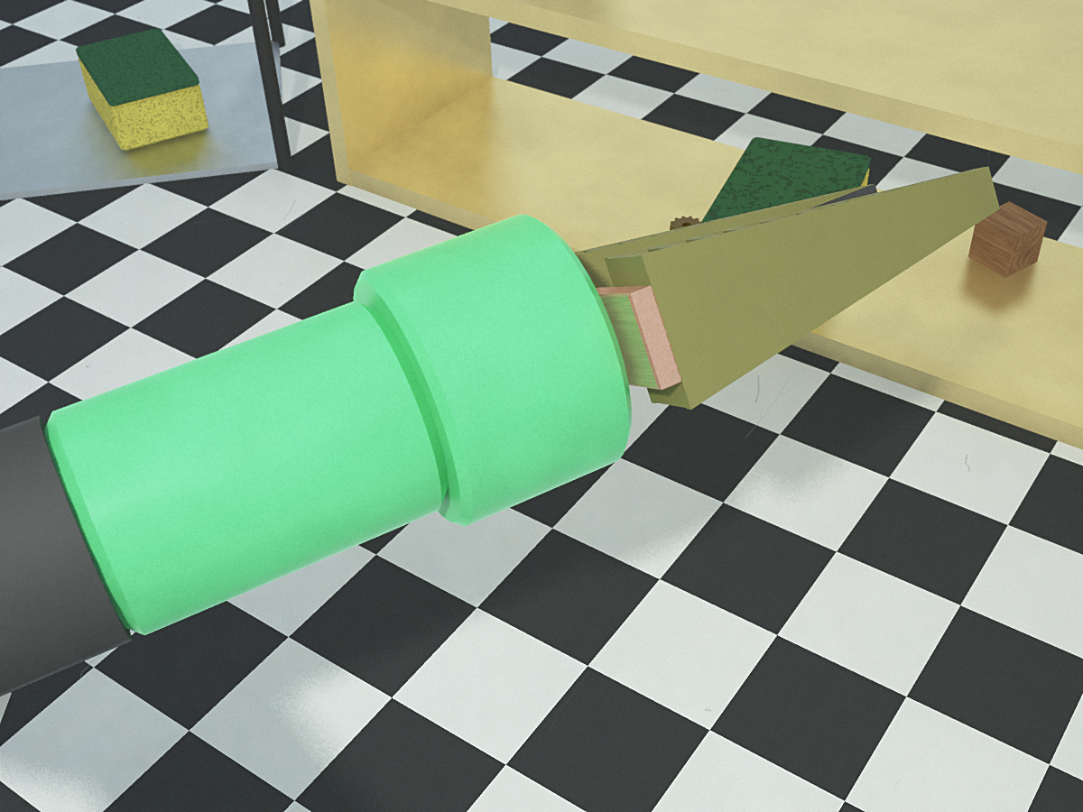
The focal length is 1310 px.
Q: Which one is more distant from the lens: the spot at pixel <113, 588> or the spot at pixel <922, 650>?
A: Looks like the spot at pixel <922, 650>.
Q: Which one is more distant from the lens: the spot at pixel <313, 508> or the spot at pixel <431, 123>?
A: Looks like the spot at pixel <431, 123>.
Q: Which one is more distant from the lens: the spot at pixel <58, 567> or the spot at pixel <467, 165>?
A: Looks like the spot at pixel <467, 165>.
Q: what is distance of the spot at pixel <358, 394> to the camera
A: I'd estimate 11 in.
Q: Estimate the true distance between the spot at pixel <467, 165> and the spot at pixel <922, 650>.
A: Straight line: 18 in.
